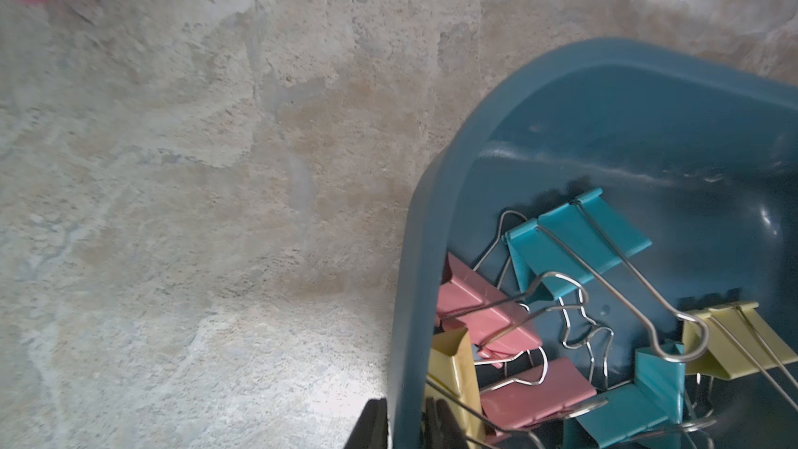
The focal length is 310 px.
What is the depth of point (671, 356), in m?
0.150
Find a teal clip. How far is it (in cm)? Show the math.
Location: (535, 252)
Opposite edges: (515, 272), (625, 218)
Apparent size = √((625 - 515)² + (272 - 218)²) = 123 px
Actual size ≈ 5.0 cm
Depth = focal length × actual size / apparent size = 310 × 5.0 / 123 = 12.6 cm
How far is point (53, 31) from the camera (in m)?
0.095
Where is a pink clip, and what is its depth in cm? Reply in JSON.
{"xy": [466, 291], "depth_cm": 12.2}
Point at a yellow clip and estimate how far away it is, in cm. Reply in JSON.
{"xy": [722, 363], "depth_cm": 15.5}
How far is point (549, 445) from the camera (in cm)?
14.7
